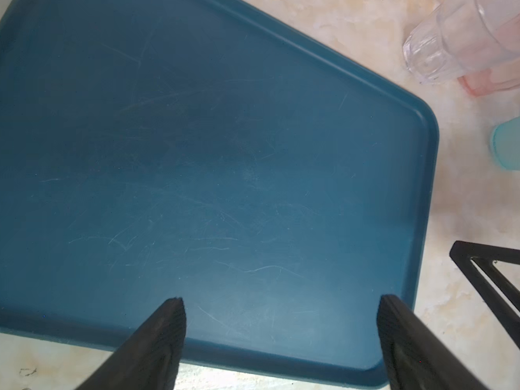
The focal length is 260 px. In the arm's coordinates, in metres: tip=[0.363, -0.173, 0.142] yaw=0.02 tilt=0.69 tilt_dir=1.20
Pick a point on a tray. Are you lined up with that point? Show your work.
Tray: pixel (162, 151)
Where the gripper would land, going straight down: (230, 256)
Gap right in the picture ~ -0.055 m
Gap up in the picture ~ 0.077 m
Picture right, in the arm's axes = (cos(yaw), sin(yaw)) = (cos(0.02), sin(0.02)) = (1.000, 0.020)
Picture up, in the arm's axes = (-sin(yaw), cos(yaw)) = (-0.020, 1.000)
Move = gap right * picture right + gap up * picture up = -0.055 * (1.000, 0.020) + 0.077 * (-0.020, 1.000) = (-0.057, 0.076) m
Goal = tip + move = (0.363, -0.173) + (-0.057, 0.076) = (0.306, -0.097) m
Distance to move = sqrt((-0.057)**2 + 0.076**2) = 0.095 m
Lined up (within 0.02 m)? 0.095 >= 0.02, so no
